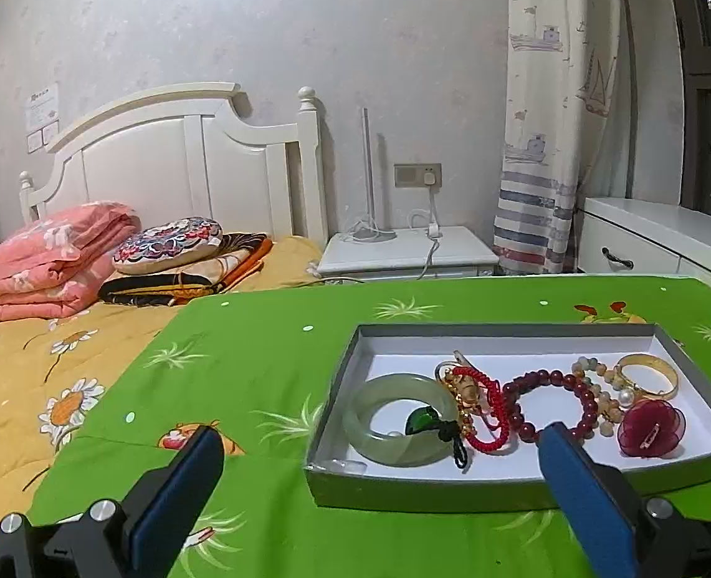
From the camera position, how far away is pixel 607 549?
56 mm

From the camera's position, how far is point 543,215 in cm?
102.8

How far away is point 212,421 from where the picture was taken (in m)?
0.27

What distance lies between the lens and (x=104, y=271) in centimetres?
111.4

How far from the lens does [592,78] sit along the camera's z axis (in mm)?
714

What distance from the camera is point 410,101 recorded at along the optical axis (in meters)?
1.28

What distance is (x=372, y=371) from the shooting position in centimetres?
31.6

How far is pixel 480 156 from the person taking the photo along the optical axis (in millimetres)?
1338

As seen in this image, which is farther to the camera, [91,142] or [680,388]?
[91,142]

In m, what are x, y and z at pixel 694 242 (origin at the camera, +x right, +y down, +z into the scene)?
(0.570, -0.096, 0.462)

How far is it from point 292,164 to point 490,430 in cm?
129.3

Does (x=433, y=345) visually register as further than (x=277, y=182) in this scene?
No

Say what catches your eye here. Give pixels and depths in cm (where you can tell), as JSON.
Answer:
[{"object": "pale bead bracelet", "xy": [601, 385]}, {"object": "gold bangle", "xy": [648, 376]}, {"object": "white nightstand", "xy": [408, 254], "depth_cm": 113.5}, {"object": "dark red bead bracelet", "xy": [558, 388]}, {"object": "pale jade bangle", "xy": [371, 406]}, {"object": "dark red fabric flower brooch", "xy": [648, 435], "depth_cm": 17.6}]

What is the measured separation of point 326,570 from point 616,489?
0.15 meters

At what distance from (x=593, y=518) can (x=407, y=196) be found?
1.41 meters

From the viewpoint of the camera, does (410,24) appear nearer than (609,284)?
No

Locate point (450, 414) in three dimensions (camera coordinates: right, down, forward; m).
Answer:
(0.062, 0.081, 0.235)

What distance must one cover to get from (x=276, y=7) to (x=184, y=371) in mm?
1414
